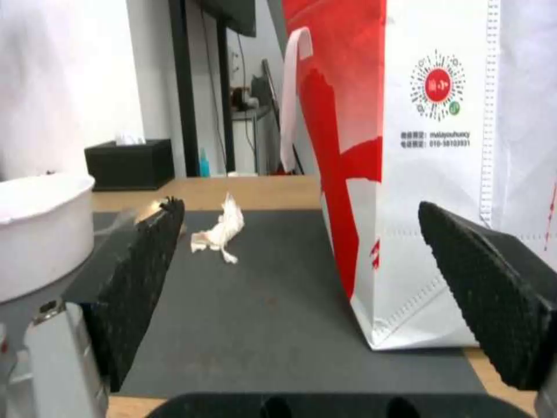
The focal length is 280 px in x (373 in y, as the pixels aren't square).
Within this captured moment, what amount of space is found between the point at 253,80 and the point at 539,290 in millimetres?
2722

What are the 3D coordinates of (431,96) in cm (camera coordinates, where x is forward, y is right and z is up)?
(24.4, 13.3, 7.0)

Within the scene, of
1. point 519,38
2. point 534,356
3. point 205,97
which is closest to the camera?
point 534,356

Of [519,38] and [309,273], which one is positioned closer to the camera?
[519,38]

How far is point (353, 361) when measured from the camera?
285 mm

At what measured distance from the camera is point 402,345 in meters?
0.287

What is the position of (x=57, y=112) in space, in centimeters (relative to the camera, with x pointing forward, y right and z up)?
(90.3, -71.3, 22.1)

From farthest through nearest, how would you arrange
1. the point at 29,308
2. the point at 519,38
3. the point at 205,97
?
the point at 205,97 → the point at 29,308 → the point at 519,38

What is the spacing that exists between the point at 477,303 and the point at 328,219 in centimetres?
24.9

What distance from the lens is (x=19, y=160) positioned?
0.955 metres

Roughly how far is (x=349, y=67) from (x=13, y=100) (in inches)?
44.71

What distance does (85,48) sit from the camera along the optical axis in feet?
2.786

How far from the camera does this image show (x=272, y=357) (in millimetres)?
294

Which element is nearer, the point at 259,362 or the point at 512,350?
the point at 512,350

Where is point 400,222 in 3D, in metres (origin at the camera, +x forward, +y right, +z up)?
(0.262, 0.114, -0.013)

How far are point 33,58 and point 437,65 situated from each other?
44.20 inches

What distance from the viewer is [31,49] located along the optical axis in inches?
34.07

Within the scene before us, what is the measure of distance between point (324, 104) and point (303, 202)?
0.365 metres

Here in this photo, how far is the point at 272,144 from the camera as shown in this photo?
9.456ft

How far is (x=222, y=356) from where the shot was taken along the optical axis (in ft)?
0.977

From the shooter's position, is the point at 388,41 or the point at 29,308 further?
the point at 29,308

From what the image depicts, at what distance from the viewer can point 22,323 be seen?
354 mm

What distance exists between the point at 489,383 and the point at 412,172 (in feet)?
0.545
